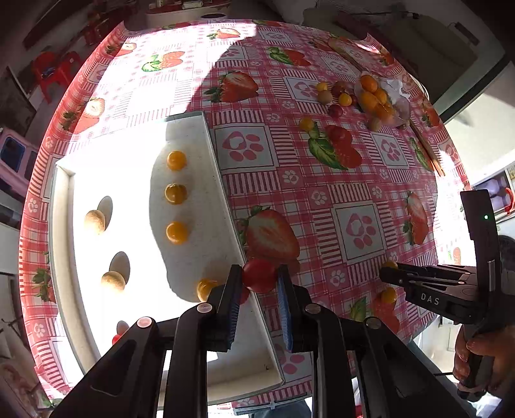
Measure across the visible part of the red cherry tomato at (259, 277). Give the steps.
Actual span ≈ 2.1 cm
Endpoints: (259, 258), (259, 293)
Apparent span = 293 − 258 = 35 px
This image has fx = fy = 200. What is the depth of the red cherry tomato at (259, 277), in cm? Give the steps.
Depth = focal length × actual span ÷ apparent span = 200 × 2.1 ÷ 35 = 12.0 cm
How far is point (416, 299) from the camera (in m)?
0.121
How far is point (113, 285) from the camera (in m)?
0.140
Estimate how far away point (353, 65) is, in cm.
35.0
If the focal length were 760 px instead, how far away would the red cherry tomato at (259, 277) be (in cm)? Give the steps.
Depth = focal length × actual span ÷ apparent span = 760 × 2.1 ÷ 35 = 45.6 cm
